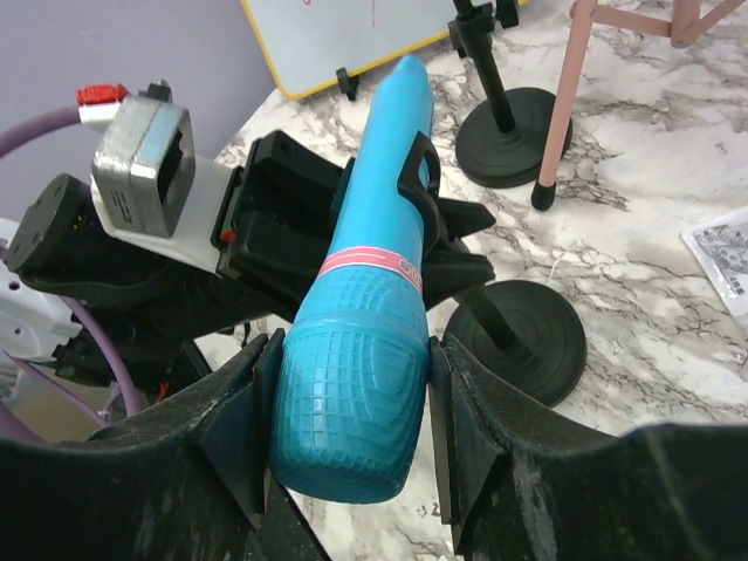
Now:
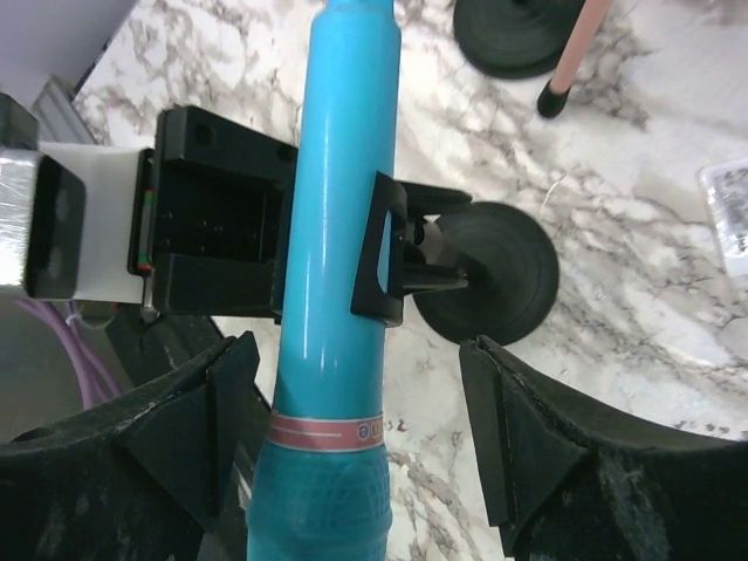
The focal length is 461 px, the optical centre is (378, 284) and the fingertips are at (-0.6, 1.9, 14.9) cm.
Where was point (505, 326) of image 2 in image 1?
[536, 388]
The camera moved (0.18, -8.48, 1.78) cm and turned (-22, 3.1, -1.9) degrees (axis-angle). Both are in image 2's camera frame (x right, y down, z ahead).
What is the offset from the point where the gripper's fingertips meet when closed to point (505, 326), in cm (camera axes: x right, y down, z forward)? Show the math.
Same point in image 1: (536, 388)
Lens distortion: small
Without the rotation = (536, 388) rotated by (22, -3.1, 1.9) degrees = (506, 213)
Shift in y = 213 − 326 = -113 px
Pixels from centre = 213 − 284 = -71 px
Depth = (focal length × move down − pixels from centre × move ahead) / shift = (461 × (-8.48) − (-71) × 1.78) / (-113) = (-3909.28 − (-126.38)) / (-113) = -3782.9 / (-113) = 33.5 cm
Right of the camera = (x − centre x) × depth / focal length = (505 − 378) × 33.5 / 461 = 9.2 cm
Down from the camera = (y − centre y) × depth / focal length = (326 − 284) × 33.5 / 461 = 3.1 cm
Offset = (right, down, depth) − fingertips = (9.2, 3.1, 33.5) − (-0.6, 1.9, 14.9) = (9.8, 1.2, 18.6) cm
If I closed now, would that point be between the fingertips? no
